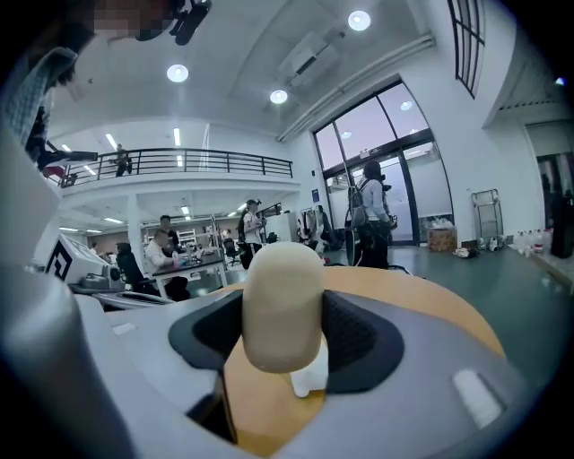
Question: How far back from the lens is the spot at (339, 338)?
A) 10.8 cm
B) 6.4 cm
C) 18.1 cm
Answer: B

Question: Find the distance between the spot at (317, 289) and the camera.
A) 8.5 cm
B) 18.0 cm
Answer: A

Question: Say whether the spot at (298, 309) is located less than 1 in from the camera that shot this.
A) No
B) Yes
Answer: A

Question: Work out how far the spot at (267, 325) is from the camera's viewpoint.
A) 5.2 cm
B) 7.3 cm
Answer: B

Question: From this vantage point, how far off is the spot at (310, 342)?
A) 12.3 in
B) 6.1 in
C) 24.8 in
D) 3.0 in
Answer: D

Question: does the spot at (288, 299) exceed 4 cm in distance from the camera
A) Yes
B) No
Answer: A

